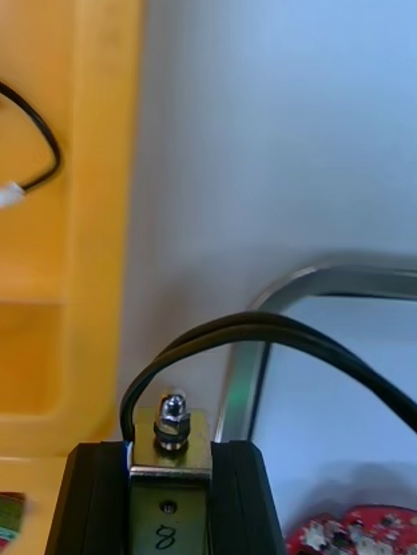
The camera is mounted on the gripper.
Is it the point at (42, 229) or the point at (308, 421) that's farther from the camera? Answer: The point at (308, 421)
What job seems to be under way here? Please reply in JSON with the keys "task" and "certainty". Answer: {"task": "possibly picking up or sorting small parts between the containers, though nothing is clearly being held", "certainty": "low"}
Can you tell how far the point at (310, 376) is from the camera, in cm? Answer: 25.2 centimetres
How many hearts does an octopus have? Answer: Three hearts
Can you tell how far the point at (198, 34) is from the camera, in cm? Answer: 18.5 centimetres
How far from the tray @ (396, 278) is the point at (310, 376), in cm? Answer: 6.7 centimetres
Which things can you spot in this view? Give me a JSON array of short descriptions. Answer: ["black gripper fingers", "metal bracket marked with an 8", "shiny domed nut on a bolt", "black cables looping from the gripper", "yellow-orange plastic tray", "black cable with a white connector", "metal-rimmed frame or tray", "red object with silvery bits", "small green and red object at the lower left edge", "pale bluish-grey surface"]
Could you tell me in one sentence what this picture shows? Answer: A gripper with black fingers and looping black cables hovers over a pale surface, with a yellow-orange plastic tray on the left and a metal-rimmed frame or tray on the right that has a red part with silvery bits near the bottom.
